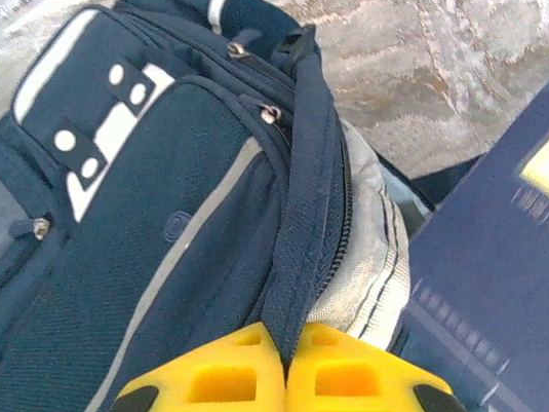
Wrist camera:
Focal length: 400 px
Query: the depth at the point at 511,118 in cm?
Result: It's roughly 31.2 cm from the lens.
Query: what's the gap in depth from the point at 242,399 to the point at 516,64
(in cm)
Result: Something like 25.0 cm.
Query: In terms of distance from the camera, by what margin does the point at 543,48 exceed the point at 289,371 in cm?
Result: 25.3 cm behind.
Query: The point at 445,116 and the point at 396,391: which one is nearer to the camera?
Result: I'd say the point at 396,391.
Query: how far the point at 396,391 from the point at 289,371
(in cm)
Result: Best guess: 1.7 cm.
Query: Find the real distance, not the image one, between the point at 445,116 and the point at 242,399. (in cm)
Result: I get 31.0 cm.
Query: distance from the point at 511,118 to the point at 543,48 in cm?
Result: roughly 6.8 cm
